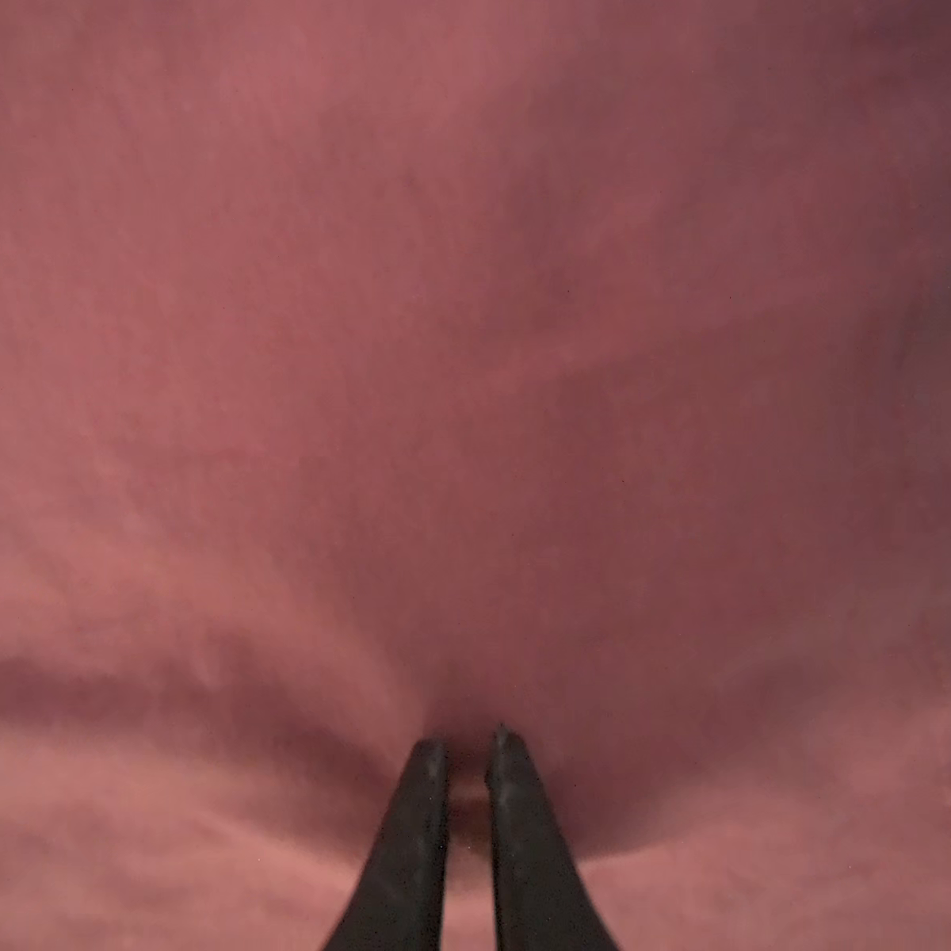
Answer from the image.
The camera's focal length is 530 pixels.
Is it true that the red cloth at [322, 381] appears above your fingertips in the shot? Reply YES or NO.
YES

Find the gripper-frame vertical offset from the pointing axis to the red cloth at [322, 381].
up: 2.4 in

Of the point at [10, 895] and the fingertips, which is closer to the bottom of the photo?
the point at [10, 895]

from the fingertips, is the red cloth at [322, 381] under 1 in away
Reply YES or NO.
NO

